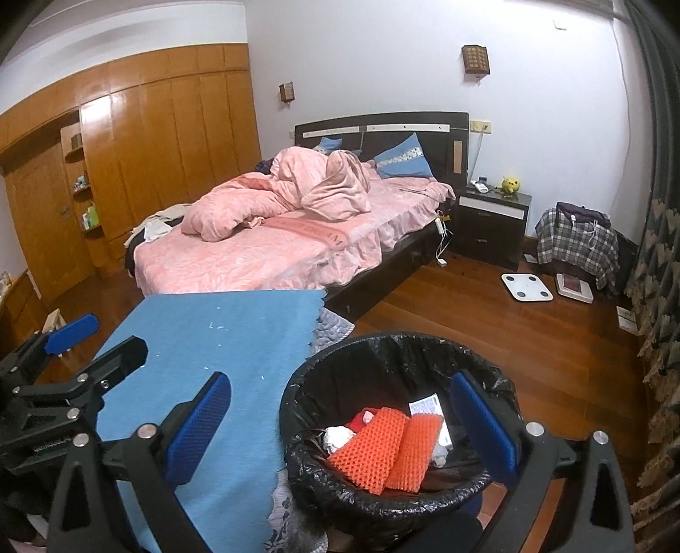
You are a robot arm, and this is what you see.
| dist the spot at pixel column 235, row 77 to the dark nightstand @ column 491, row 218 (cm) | 355.2 |
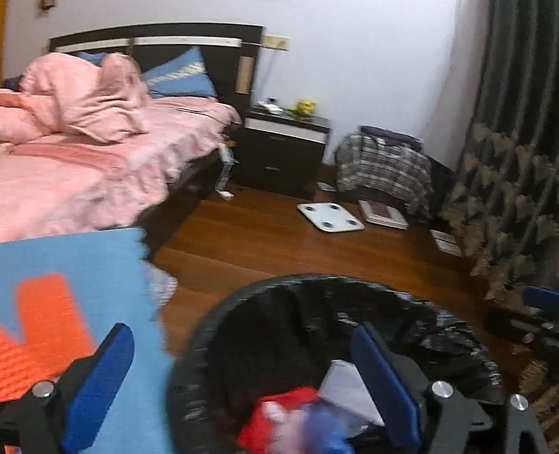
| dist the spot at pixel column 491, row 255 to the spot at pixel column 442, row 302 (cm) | 35.8 |
